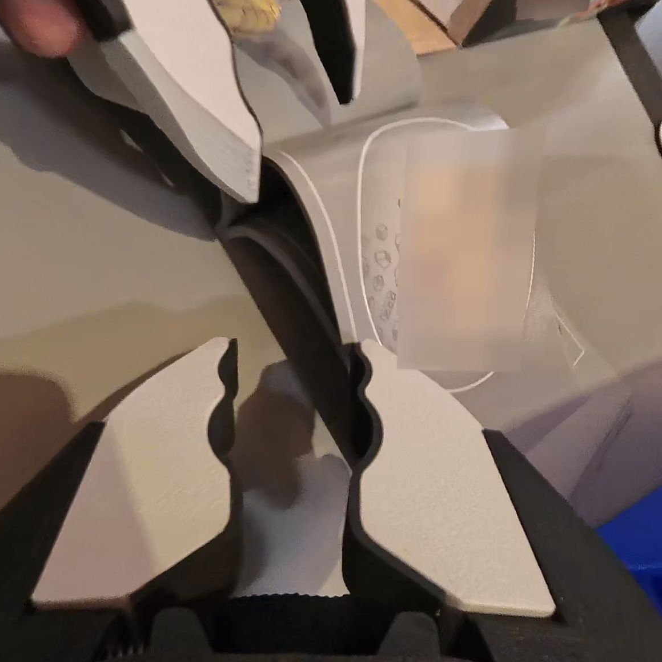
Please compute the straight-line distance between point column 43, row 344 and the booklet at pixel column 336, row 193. 4.1 in.
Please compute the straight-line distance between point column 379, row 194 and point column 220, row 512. 4.6 in.
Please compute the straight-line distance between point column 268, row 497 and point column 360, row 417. 2.7 in.
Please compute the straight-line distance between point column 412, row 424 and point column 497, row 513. 1.0 in.
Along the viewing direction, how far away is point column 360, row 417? 4.1 in.
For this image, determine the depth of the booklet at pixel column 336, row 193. 5.8 in.
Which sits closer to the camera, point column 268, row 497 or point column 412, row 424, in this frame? Point column 412, row 424.
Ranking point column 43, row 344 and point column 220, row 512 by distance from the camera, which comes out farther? Point column 43, row 344.
